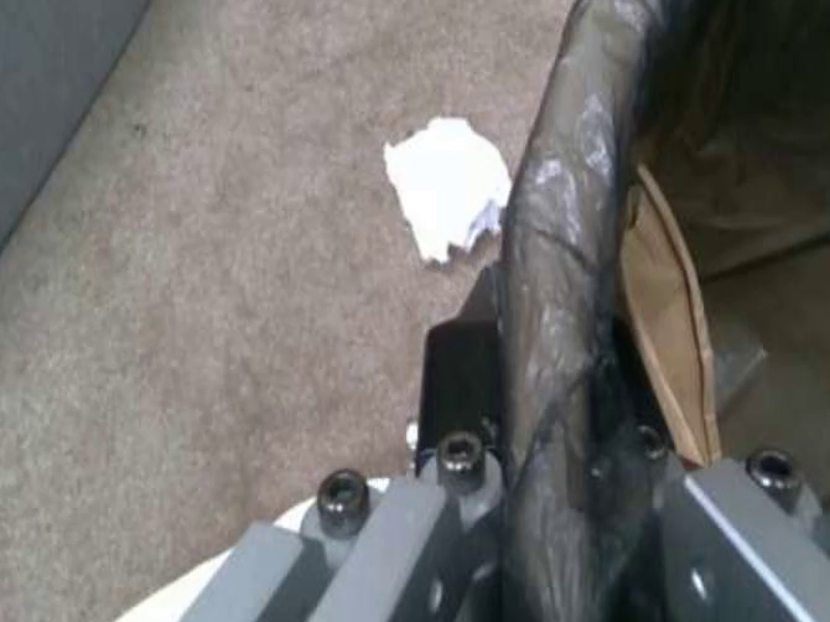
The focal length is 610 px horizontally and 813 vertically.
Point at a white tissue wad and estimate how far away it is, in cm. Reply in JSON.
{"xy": [447, 172], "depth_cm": 51.0}
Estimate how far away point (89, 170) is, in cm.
52.7
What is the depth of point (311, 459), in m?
0.439
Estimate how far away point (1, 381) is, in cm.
45.1
